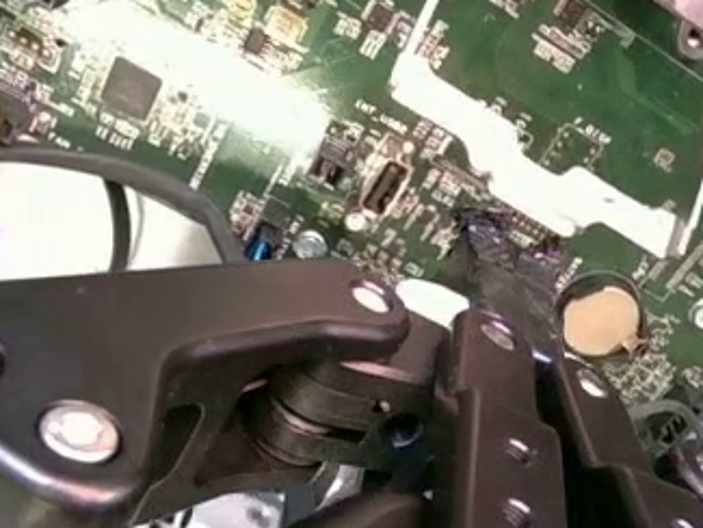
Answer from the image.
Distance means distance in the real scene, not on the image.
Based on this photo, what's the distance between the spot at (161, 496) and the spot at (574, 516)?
49 mm

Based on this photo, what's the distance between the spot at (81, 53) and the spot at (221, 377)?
123 mm

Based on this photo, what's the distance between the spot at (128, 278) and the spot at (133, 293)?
3 mm

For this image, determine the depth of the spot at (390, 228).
208 mm

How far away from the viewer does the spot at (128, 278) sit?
96 mm

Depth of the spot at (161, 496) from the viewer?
95 mm

